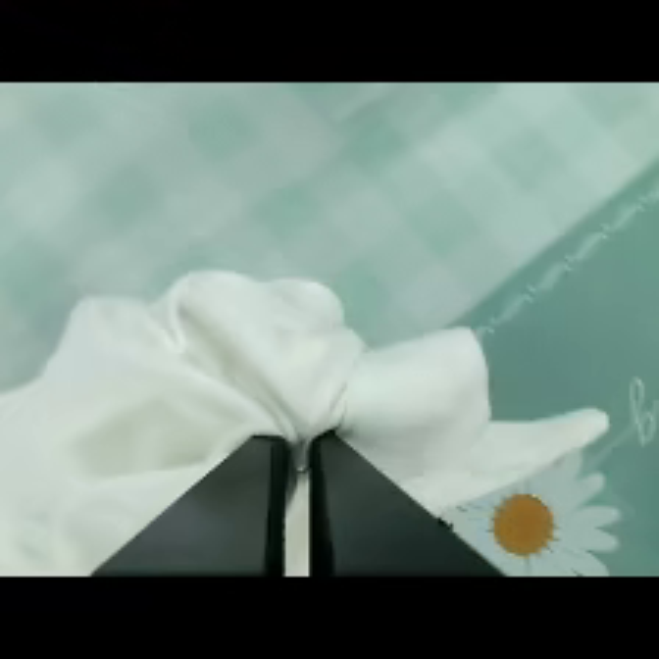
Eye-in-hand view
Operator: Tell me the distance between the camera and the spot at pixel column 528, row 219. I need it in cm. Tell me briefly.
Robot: Somewhere near 47.6 cm.
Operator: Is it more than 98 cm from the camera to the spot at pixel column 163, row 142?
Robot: No
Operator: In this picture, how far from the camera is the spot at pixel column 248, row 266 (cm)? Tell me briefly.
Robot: Its depth is about 46.1 cm.
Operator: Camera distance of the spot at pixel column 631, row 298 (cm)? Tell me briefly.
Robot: Depth: 46.8 cm.
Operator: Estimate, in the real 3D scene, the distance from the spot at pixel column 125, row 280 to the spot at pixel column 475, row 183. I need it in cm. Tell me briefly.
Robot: roughly 24.3 cm
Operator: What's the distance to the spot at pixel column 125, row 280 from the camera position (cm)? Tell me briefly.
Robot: It's about 45.4 cm away.
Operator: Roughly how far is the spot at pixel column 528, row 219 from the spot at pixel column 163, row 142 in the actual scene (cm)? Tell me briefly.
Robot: Estimated: 25.1 cm.
